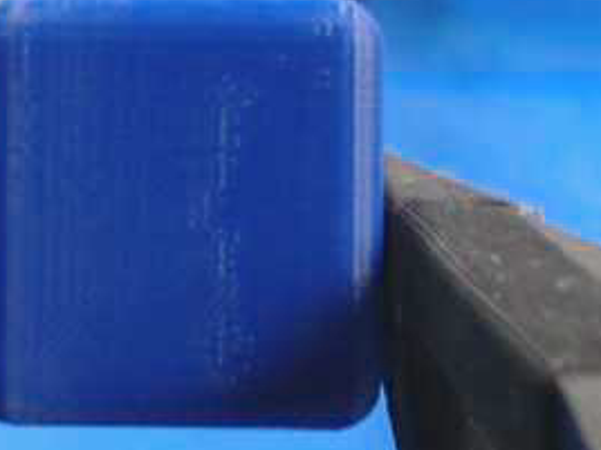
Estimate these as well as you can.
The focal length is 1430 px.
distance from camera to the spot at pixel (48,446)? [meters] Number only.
0.489
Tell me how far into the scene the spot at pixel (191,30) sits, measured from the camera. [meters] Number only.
0.133
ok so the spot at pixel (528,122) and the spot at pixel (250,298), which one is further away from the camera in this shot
spot at pixel (528,122)
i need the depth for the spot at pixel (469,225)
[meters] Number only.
0.133
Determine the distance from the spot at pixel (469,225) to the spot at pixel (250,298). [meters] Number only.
0.021
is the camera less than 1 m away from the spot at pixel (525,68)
Yes.
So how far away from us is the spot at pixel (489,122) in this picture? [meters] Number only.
0.628
